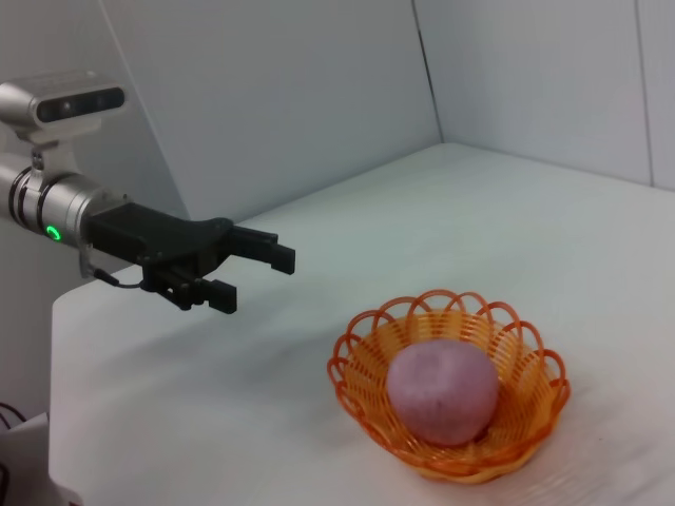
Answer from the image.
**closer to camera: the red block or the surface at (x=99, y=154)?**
The camera can't see the red block from here.

**Work out how far the basket seen at (x=527, y=353) is from the camera's viewpoint. Use m.**
~0.393m

**Give a pixel on a peach, and its distance along the optical axis in m.**
(x=442, y=391), 0.356m

